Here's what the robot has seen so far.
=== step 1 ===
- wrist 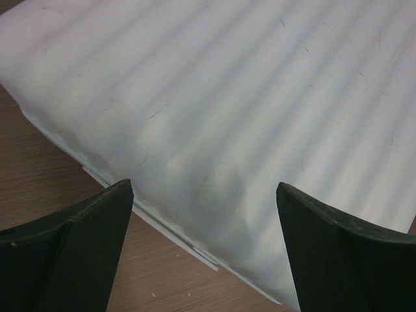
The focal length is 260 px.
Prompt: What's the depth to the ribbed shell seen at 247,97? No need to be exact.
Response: 21 cm

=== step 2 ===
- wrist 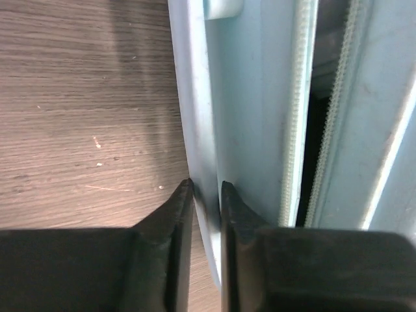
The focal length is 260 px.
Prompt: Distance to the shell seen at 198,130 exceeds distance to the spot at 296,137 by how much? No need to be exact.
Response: 2 cm

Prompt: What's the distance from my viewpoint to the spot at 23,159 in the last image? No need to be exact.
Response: 16 cm

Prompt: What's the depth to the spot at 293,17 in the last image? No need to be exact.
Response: 8 cm

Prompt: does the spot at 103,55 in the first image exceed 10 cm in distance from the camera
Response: yes

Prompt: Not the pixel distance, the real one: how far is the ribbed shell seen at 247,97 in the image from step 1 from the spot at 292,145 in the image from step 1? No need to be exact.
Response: 5 cm

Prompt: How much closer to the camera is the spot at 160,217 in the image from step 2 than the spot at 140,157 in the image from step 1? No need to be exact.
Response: 10 cm

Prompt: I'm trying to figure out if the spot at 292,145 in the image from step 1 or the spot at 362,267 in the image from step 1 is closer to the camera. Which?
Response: the spot at 362,267 in the image from step 1

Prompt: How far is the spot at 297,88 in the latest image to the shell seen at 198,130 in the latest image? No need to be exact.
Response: 5 cm

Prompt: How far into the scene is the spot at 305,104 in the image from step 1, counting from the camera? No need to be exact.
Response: 22 cm

